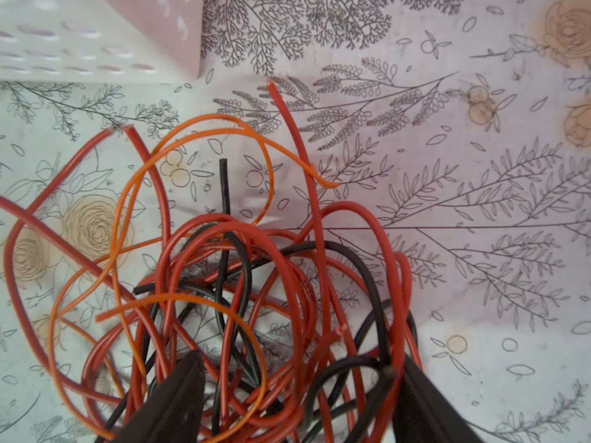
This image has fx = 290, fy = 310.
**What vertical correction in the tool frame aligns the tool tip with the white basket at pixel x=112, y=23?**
The gripper's vertical error to the white basket at pixel x=112, y=23, expressed in its own frame, is 0.093m up.

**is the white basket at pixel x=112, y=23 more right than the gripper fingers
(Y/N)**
N

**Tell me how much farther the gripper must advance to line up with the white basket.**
Moving straight along its axis, the tool tip reaches the level of the white basket after 0.036m.

